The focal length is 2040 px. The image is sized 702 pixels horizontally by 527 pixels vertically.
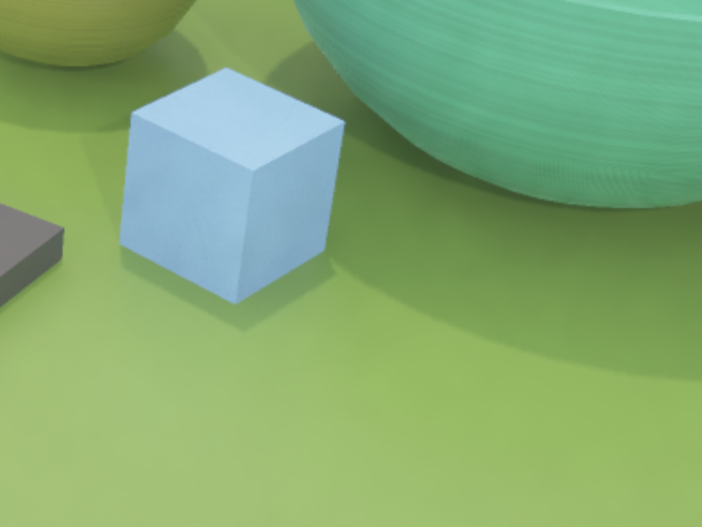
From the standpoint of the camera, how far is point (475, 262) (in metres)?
0.54

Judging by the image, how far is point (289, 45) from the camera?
632 mm

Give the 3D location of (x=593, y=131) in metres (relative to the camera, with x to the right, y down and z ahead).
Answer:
(0.060, -0.032, 0.507)

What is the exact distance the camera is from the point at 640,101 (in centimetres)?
49.7

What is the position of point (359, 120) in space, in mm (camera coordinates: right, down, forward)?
(2, -41, 596)

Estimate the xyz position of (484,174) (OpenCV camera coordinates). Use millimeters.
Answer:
(36, -24, 549)

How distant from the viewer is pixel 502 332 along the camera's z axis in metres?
0.51

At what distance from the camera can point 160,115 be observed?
1.643 feet

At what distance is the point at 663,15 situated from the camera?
0.48 meters

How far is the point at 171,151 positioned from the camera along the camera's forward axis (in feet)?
1.63

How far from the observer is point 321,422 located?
46.6 cm

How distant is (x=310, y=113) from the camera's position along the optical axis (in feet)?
1.68
